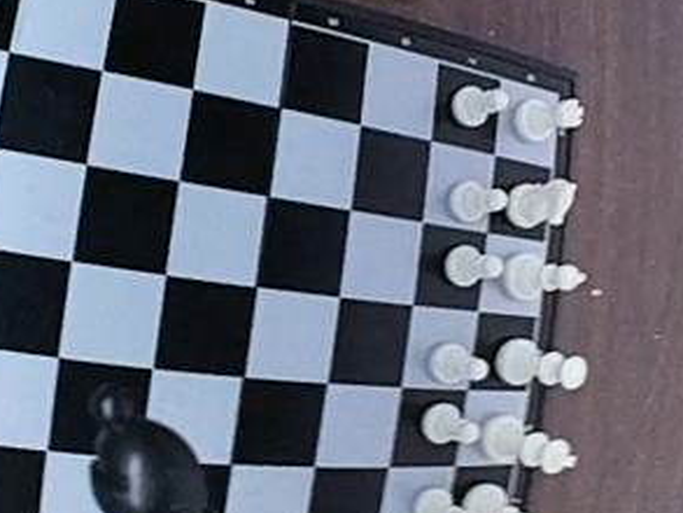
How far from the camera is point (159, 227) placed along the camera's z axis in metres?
0.26

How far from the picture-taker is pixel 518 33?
0.34 meters

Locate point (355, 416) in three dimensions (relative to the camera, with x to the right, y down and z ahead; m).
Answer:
(0.006, 0.059, 0.291)

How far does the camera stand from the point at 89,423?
0.25 meters

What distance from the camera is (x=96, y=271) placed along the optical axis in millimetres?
246

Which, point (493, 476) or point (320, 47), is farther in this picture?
point (493, 476)

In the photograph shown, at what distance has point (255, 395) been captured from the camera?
273mm

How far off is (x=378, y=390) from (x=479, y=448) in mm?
56

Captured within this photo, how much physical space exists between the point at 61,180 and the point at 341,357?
11.7 centimetres

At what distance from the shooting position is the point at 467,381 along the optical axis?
31.3cm

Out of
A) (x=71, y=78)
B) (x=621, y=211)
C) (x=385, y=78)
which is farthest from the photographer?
(x=621, y=211)

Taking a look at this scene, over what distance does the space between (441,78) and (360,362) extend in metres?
0.11

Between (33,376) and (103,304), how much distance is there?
0.108 feet

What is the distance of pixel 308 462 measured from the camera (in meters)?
0.28

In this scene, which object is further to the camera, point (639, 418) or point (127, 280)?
point (639, 418)

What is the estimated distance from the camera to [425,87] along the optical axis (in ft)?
0.99

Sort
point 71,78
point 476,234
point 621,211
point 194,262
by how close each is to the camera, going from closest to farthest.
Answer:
point 71,78 < point 194,262 < point 476,234 < point 621,211

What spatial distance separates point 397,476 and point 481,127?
0.14m

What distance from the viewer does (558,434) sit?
36.1 centimetres

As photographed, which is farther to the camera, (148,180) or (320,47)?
(320,47)

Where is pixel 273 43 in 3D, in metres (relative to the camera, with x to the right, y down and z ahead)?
(-0.023, -0.075, 0.272)

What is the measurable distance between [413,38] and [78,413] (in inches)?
7.29

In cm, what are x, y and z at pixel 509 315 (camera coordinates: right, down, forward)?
(6.9, 2.5, 32.1)
